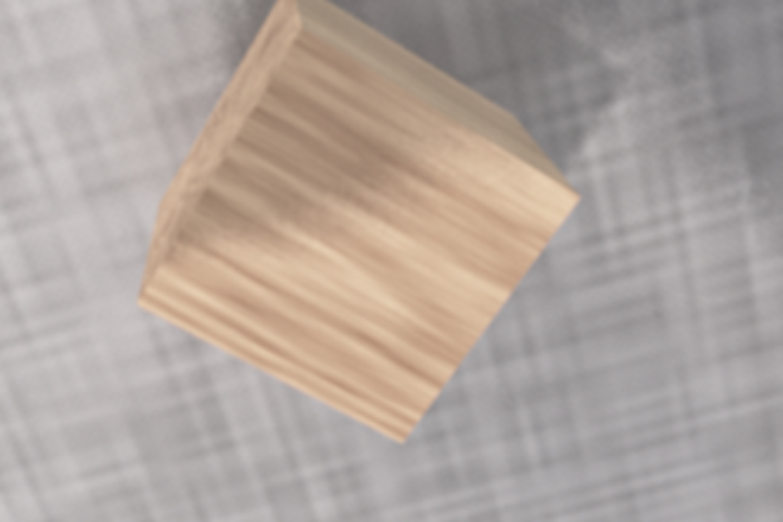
[request] from the fingertips, is the cube under 5cm away
[reply] No.
[request] How far forward must the end effector still travel before its fingertips draw even with the surface at column 276, row 359, in centimetres? Just the number.
[reply] 7.6
[request] Along the gripper's axis, how far is the surface at column 596, row 435 ahead of the jaws, in centimetres? Just the number.
[reply] 12.9
[request] The gripper needs to line up with the surface at column 276, row 359; what side-to-side move does that take, in centimetres? Just the number. Use signs: + is left.
[reply] +1.0
